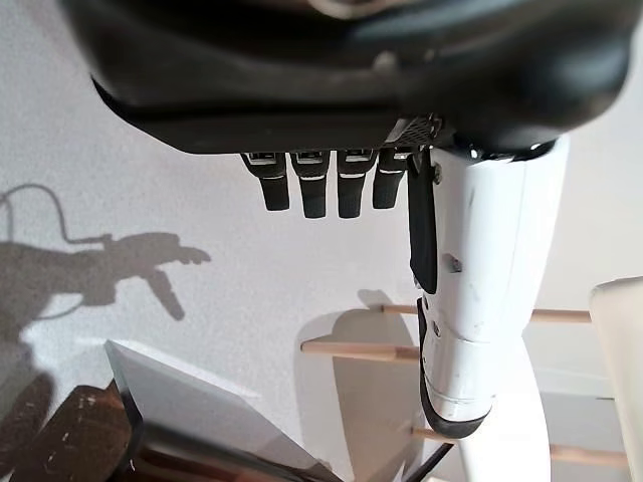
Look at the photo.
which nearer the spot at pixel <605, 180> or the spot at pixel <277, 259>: the spot at pixel <277, 259>
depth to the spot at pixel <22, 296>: 18.2 inches
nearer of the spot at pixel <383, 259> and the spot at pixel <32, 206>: the spot at pixel <32, 206>
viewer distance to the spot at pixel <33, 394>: 17.5 inches
